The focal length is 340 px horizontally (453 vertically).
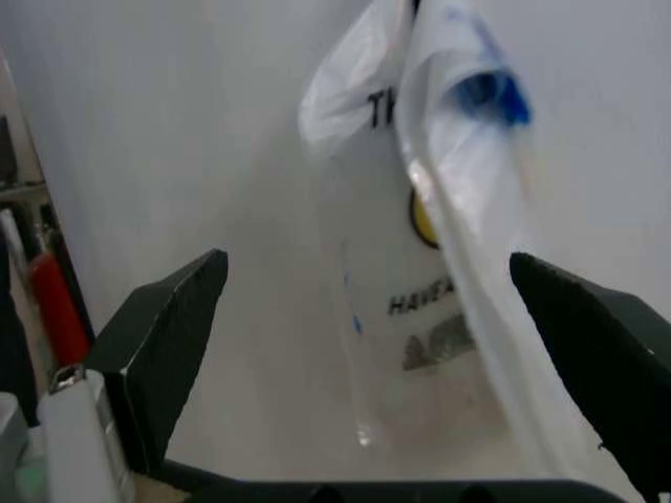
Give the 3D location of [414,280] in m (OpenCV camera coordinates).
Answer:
(0.084, 0.018, 0.343)

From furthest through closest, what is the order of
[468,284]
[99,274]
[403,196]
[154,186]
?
[99,274], [154,186], [403,196], [468,284]

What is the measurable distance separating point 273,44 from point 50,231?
0.677 metres

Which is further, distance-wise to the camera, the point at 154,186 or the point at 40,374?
the point at 40,374

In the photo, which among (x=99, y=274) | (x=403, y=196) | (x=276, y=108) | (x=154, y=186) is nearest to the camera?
(x=403, y=196)

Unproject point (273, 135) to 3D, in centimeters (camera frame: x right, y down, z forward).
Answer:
(-7.4, -11.5, 43.1)

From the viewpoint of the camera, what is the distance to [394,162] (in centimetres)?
32.1

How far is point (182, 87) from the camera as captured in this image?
475mm

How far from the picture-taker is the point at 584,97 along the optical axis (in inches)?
11.39

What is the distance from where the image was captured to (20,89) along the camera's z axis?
2.117 ft

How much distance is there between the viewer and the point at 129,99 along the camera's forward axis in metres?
0.524

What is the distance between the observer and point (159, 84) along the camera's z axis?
491 mm

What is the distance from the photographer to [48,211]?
28.48 inches

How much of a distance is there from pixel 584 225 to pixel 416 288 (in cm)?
15.9

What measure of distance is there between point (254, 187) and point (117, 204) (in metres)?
0.307

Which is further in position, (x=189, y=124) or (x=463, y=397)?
(x=189, y=124)

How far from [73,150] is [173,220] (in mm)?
253

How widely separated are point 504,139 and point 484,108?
1.18 inches

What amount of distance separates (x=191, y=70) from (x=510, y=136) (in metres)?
0.403

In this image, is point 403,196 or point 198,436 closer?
point 403,196

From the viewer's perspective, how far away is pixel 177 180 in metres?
0.521

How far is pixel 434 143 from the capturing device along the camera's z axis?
0.809 ft

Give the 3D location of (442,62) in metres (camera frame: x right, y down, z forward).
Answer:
(0.079, -0.103, 0.238)
